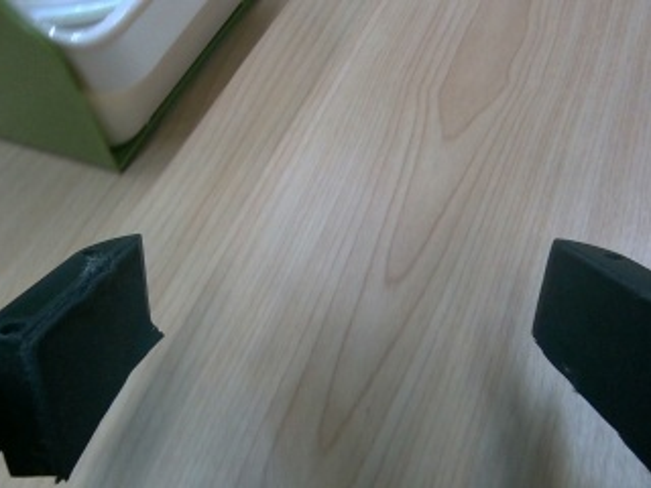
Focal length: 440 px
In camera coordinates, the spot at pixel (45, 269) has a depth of 17.0 cm.
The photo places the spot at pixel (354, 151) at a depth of 16.5 cm.
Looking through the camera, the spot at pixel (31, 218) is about 18.8 cm away.
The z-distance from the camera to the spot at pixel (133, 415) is 13.1 cm.
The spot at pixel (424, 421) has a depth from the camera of 11.3 cm.
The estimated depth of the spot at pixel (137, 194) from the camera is 18.0 cm.
